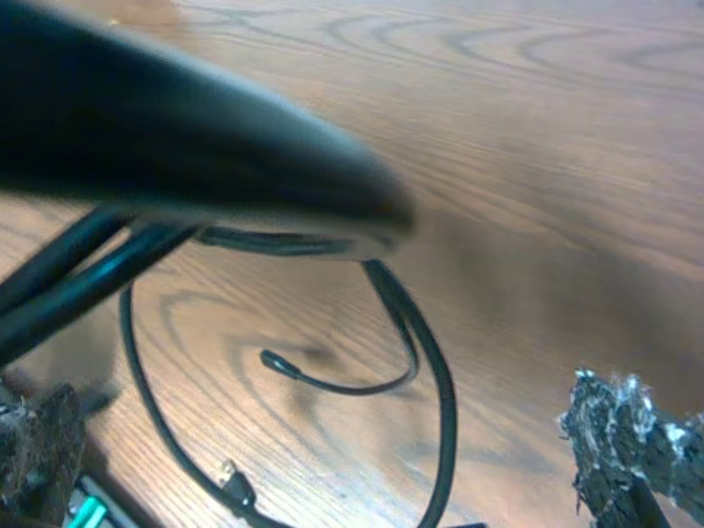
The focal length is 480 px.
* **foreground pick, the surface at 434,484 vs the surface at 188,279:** The surface at 434,484.
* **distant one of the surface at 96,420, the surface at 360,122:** The surface at 360,122.
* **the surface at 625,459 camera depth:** 8.0 centimeters.
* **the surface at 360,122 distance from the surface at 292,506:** 42.6 centimeters.
